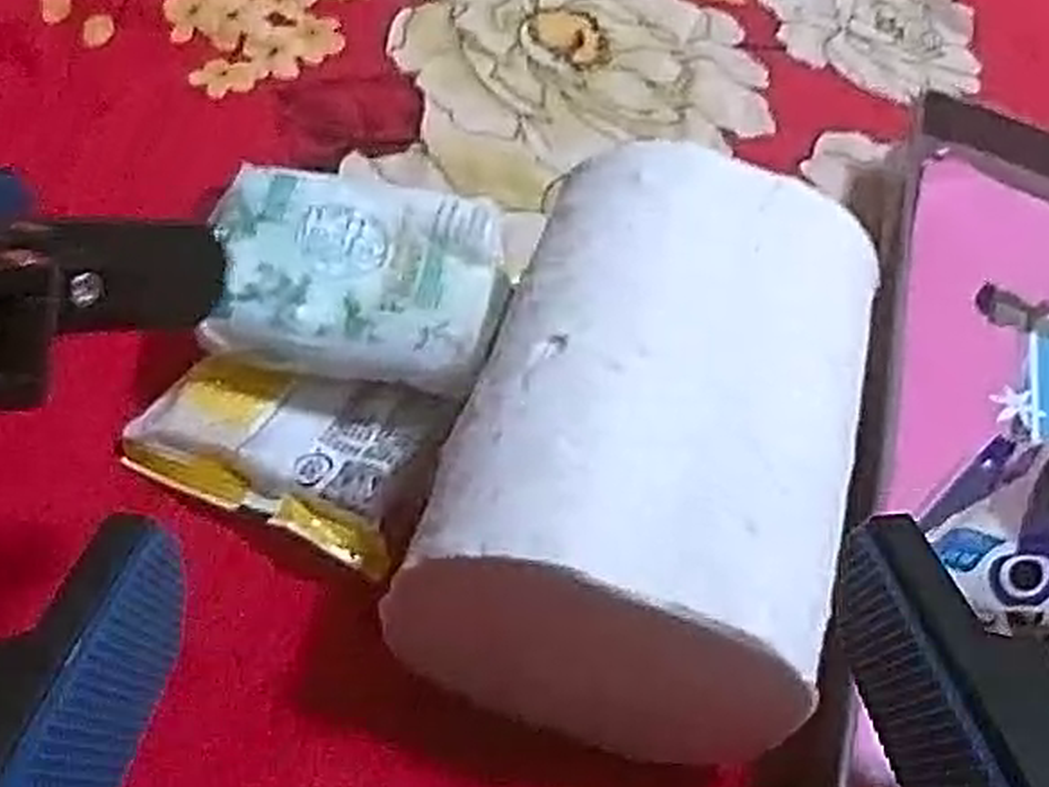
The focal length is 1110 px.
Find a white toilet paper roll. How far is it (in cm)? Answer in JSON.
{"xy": [624, 559], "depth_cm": 19.2}
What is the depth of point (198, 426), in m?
0.266
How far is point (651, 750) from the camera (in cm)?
22.8
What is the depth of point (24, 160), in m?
0.339
